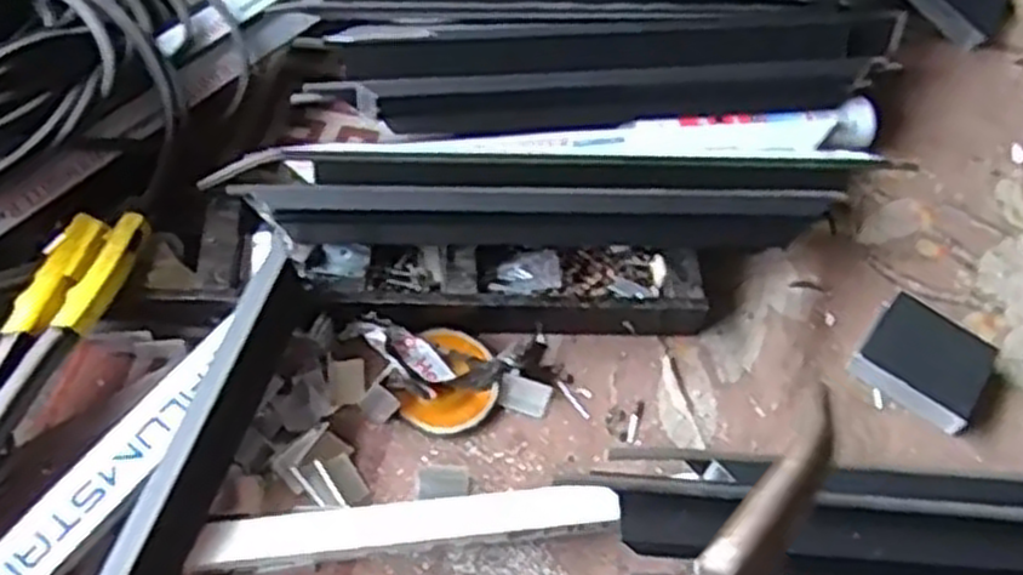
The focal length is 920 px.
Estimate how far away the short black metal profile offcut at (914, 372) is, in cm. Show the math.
Endpoints: (870, 330), (980, 397)
Real size ≈ 10.0 cm
Size in pixels = √((980 − 870)² + (397 − 330)²) = 129 px
Depth = focal length × real size ÷ size in pixels = 920 × 10.0 ÷ 129 = 71.3 cm
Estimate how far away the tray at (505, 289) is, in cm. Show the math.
Endpoints: (311, 289), (704, 291)
Real size ≈ 31.0 cm
Size in pixels = √((704 − 311)² + (291 − 289)²) = 393 px
Depth = focal length × real size ÷ size in pixels = 920 × 31.0 ÷ 393 = 72.6 cm
